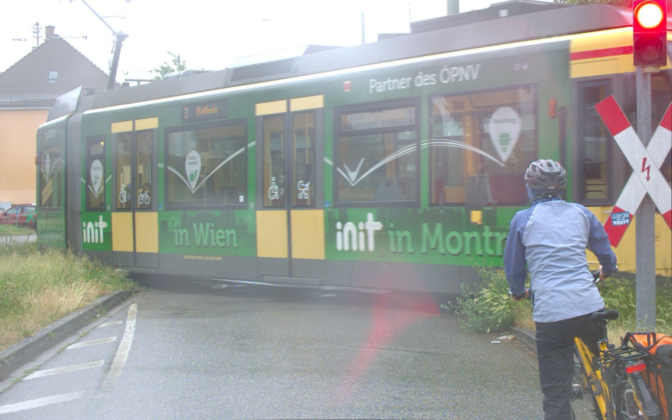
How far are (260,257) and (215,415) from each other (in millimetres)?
8642

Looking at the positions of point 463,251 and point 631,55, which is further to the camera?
point 463,251

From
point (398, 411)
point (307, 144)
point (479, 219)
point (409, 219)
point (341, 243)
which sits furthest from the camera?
point (307, 144)

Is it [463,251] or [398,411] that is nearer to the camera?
[398,411]

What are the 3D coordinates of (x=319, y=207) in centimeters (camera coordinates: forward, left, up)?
(1545, 19, -3)

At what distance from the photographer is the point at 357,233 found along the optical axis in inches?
584

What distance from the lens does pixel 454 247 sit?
13434mm

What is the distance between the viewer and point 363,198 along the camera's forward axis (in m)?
15.6

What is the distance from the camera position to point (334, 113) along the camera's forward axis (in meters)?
15.2

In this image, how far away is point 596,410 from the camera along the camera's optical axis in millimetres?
5954

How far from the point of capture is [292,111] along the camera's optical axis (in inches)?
628

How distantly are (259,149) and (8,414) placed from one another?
8.50 metres

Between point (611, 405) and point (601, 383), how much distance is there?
154mm

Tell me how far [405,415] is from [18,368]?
3.47m

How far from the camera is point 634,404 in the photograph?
5.79 meters

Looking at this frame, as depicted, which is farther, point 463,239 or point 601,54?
point 463,239

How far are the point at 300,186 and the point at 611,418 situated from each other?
9926mm

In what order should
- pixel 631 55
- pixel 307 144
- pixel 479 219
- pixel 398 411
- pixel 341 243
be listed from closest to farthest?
pixel 398 411 < pixel 631 55 < pixel 479 219 < pixel 341 243 < pixel 307 144

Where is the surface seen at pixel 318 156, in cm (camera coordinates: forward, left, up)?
(1528, 20, 62)

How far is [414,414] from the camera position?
26.5 ft

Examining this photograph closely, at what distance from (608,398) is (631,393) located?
0.52 feet

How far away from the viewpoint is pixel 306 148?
56.6ft

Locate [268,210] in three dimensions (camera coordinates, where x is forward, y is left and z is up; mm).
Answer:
(16412, 894, -62)
